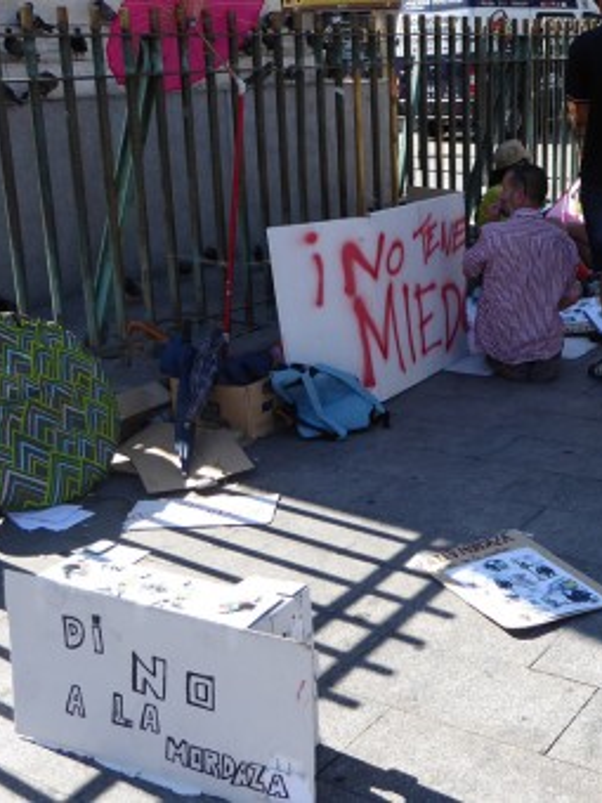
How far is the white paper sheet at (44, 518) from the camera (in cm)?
435.2
